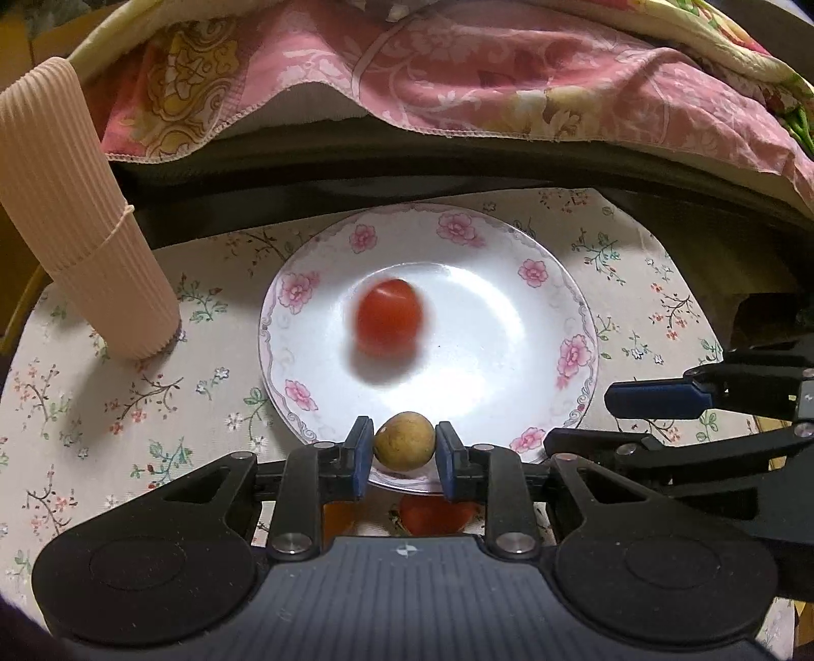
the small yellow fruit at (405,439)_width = 1.0 in.
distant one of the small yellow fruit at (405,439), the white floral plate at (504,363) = The white floral plate.
